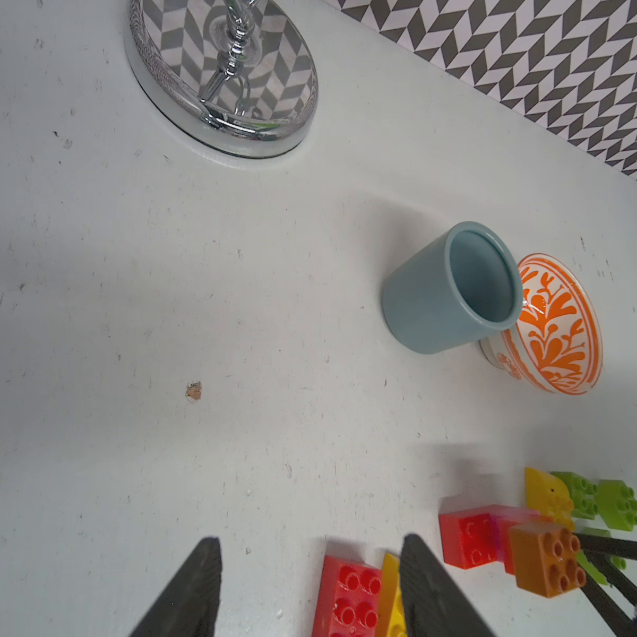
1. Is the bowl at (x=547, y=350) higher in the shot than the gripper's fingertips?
Yes.
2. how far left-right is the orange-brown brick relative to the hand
Just about 14.6cm to the right.
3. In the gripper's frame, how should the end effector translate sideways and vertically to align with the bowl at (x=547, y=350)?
You'd move 24.1cm to the right and 7.1cm down.
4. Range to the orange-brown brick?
21.0cm from the camera.
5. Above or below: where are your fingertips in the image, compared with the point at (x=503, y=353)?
In the image, the fingertips are below the point at (x=503, y=353).
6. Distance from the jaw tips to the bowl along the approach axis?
It's 24.1cm.
